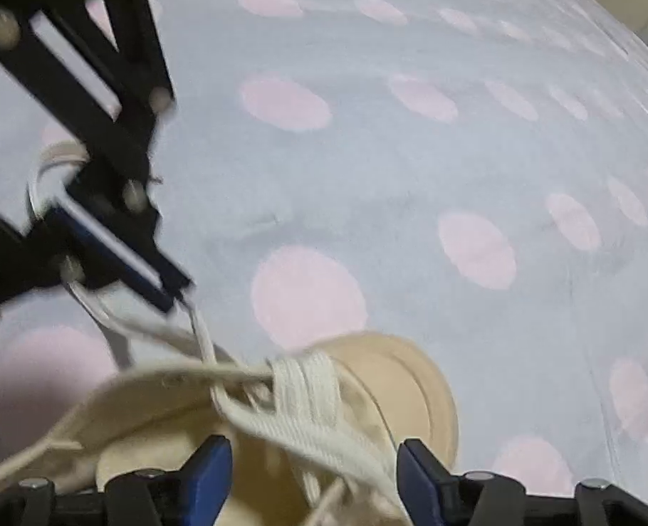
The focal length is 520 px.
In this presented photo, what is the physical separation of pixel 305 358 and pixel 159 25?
378 millimetres

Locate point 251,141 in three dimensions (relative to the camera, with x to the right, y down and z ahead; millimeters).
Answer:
(-52, -89, 382)

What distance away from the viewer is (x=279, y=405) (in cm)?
18.2

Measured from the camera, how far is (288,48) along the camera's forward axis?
479mm

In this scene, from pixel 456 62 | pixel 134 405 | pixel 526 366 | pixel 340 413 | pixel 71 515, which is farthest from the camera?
pixel 456 62

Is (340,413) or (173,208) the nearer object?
(340,413)

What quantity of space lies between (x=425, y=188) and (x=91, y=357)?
281 mm

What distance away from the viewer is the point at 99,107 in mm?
122

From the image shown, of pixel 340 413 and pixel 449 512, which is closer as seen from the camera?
pixel 449 512

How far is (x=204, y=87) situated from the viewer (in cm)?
40.5

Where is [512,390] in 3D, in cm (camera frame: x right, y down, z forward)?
(12.5, 8.2, 33.1)

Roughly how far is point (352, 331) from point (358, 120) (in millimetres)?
207

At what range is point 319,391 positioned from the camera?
19.5cm

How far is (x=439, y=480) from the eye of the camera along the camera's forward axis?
0.10 meters

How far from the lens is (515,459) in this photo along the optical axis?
0.30m

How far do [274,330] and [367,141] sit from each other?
7.87 inches

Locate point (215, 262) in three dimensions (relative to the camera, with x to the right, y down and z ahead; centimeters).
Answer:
(-6.4, -0.1, 31.1)

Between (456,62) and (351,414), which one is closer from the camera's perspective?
(351,414)

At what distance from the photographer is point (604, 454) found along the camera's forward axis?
1.078ft

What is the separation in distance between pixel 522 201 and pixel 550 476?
253mm

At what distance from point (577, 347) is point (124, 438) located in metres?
0.34

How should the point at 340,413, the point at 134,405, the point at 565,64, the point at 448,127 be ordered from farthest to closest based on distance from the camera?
the point at 565,64 > the point at 448,127 > the point at 340,413 > the point at 134,405

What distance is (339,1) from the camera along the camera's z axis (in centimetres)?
58.9
